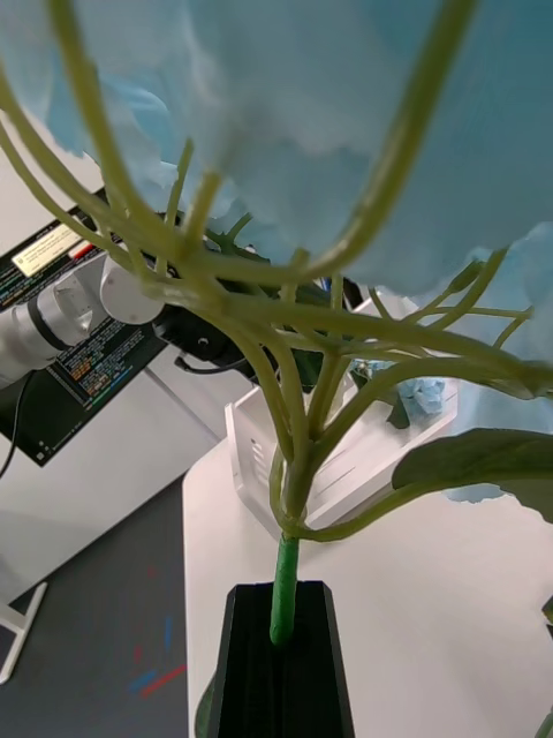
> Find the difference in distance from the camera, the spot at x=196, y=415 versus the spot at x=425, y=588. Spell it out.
One hundred ninety-four centimetres.
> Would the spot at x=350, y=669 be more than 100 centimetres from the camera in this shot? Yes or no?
No.
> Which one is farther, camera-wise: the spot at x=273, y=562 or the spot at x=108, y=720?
The spot at x=108, y=720.
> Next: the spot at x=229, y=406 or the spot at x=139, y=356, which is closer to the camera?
The spot at x=229, y=406.
